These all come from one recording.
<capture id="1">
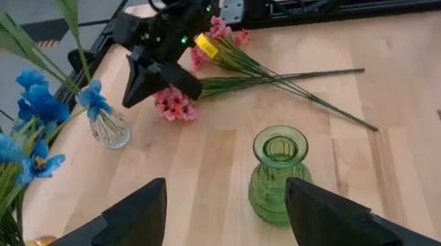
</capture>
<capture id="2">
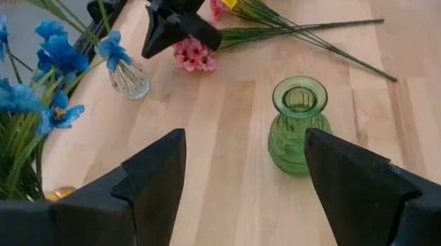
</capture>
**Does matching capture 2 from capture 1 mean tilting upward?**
No

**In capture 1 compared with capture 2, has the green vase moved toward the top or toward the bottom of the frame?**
Toward the bottom

